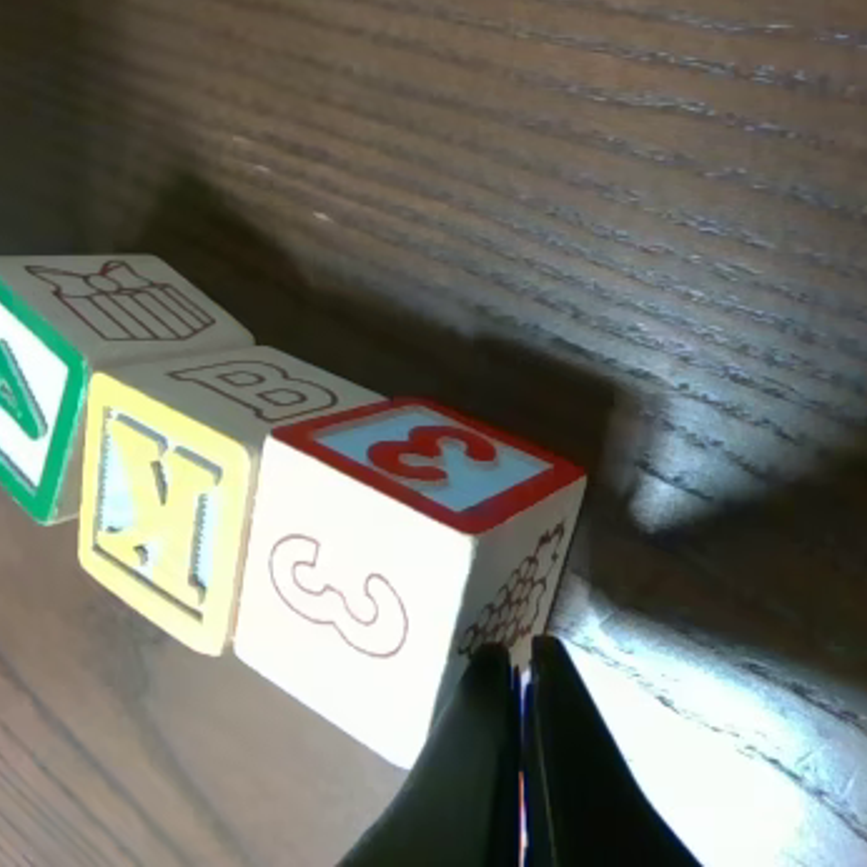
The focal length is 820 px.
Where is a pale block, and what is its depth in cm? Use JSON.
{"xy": [181, 414], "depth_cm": 9.7}
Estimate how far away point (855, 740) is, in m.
0.096
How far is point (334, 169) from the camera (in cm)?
12.0
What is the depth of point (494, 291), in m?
0.110
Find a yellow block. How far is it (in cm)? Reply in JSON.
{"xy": [166, 467], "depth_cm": 9.9}
